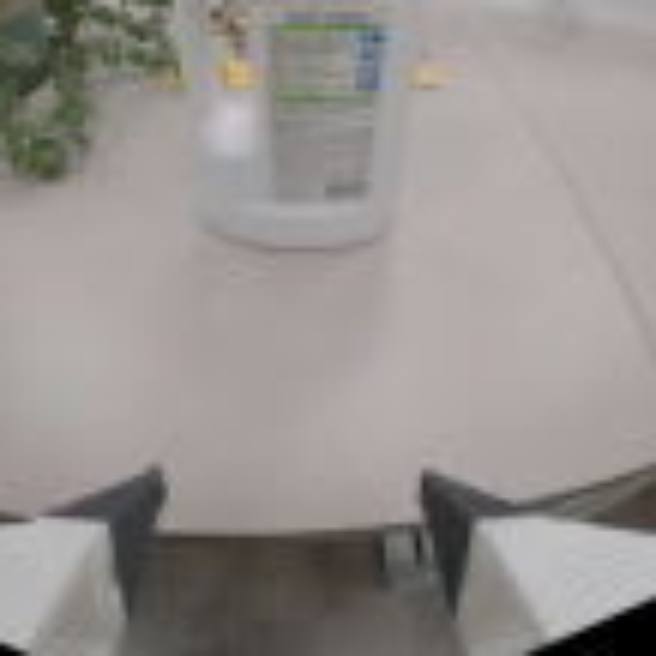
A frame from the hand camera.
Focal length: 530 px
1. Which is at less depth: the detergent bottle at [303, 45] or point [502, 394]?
the detergent bottle at [303, 45]
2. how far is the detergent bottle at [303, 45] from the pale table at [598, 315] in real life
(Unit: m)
0.244m
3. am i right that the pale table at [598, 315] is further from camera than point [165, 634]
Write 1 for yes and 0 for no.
0
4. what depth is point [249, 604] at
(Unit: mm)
859mm
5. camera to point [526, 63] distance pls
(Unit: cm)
49.9cm
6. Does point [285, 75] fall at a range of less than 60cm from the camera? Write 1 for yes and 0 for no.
1
